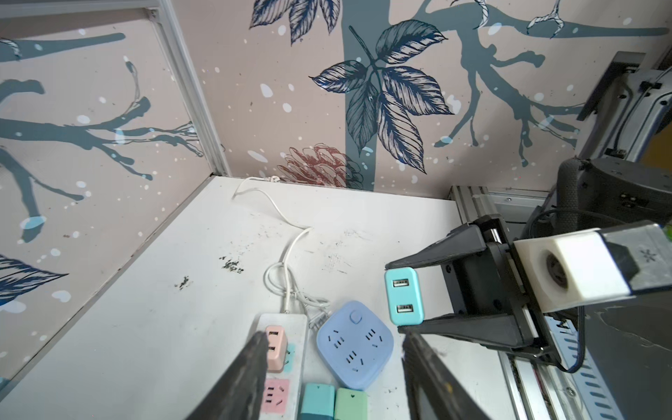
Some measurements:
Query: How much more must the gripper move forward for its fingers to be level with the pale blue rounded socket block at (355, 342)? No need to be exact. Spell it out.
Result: Seven inches.
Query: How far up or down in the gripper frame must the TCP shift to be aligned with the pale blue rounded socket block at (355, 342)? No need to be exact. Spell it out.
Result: Nine inches down.
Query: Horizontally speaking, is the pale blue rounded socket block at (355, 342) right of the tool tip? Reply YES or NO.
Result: YES.
